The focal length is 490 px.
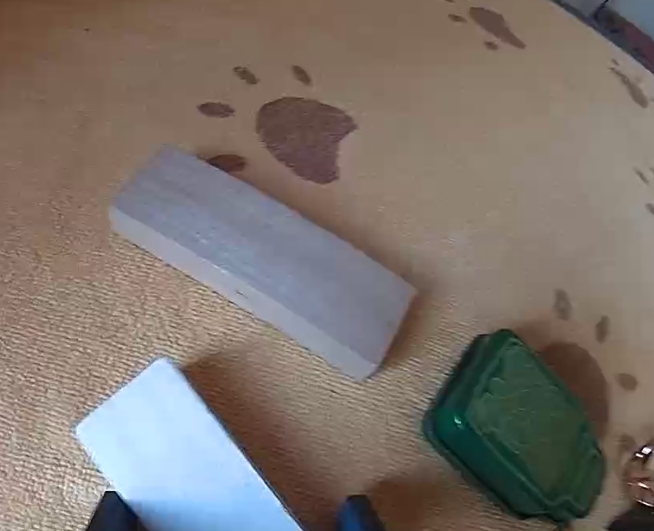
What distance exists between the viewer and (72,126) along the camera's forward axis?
0.525 feet

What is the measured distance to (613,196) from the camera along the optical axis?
0.238 metres

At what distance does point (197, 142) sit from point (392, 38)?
13.1 cm

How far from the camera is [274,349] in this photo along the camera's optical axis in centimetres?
14.0

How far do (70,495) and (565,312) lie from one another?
0.614ft

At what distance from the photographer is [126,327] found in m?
0.130

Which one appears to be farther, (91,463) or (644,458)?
(644,458)

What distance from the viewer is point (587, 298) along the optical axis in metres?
0.193

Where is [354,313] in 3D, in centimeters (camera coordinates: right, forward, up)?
(0.8, 13.7, -1.3)

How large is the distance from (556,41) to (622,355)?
24.7 centimetres

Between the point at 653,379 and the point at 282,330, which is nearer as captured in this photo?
the point at 282,330

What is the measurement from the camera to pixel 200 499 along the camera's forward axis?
100 millimetres

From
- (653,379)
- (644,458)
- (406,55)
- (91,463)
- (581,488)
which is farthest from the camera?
(406,55)

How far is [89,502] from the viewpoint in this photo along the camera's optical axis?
0.105 metres

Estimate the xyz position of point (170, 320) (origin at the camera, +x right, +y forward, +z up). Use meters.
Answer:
(-0.045, 0.135, -0.015)

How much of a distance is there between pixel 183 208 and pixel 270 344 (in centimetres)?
4.7

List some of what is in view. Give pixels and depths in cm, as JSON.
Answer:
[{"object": "paw-print blanket", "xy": [41, 100], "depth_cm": 16.3}]

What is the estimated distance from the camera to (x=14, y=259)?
130 millimetres
